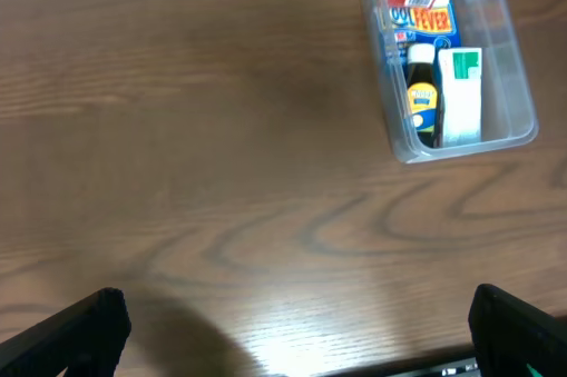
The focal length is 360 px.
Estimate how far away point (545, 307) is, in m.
0.438
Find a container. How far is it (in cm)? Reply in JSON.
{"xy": [508, 128], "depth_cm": 42.2}
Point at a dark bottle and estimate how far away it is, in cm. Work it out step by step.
Location: (422, 92)
Edges: (407, 96), (438, 95)
Size in pixels = √((438 − 407)² + (96 − 95)²) = 31 px
True size ≈ 3.7 cm
Distance from the camera = focal length × true size / size in pixels = 360 × 3.7 / 31 = 43.0 cm
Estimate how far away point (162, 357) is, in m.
0.425
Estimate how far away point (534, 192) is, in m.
0.460
